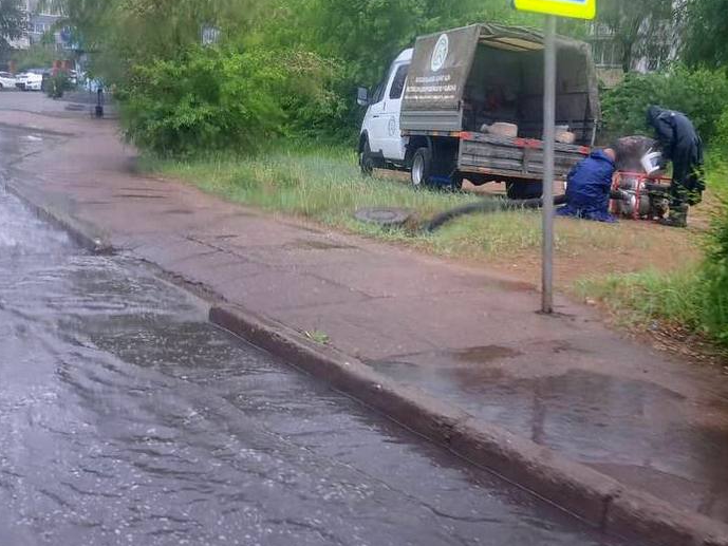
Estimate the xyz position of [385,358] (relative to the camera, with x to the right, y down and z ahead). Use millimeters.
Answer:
(134, 532, 6247)

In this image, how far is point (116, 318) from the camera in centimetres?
764

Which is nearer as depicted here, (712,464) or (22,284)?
(712,464)

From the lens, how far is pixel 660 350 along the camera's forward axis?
256 inches

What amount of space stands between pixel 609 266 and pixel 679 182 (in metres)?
3.78

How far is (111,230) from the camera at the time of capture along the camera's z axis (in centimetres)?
1147

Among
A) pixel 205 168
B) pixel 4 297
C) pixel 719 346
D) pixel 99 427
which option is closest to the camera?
pixel 99 427

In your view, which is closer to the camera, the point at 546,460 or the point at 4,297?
the point at 546,460

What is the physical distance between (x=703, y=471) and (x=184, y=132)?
1540 cm

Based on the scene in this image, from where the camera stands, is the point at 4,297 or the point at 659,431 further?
the point at 4,297

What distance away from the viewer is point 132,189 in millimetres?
15629

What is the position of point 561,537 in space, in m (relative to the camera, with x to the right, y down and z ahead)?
(0.81, 1.08, 4.10)

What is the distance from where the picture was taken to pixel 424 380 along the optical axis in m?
5.81

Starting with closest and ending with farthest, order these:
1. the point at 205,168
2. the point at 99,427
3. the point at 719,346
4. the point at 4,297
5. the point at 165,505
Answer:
the point at 165,505, the point at 99,427, the point at 719,346, the point at 4,297, the point at 205,168

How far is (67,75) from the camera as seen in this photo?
40750 mm

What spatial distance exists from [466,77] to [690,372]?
9460 millimetres

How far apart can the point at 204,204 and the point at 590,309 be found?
748 centimetres

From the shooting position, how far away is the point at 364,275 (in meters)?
8.76

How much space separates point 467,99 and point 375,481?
12.6m

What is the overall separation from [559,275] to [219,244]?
3.61 metres

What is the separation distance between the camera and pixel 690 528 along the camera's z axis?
3.86 metres

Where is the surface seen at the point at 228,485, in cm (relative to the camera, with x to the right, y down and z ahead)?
(-60, 94, 452)

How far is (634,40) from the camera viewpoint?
30.0m
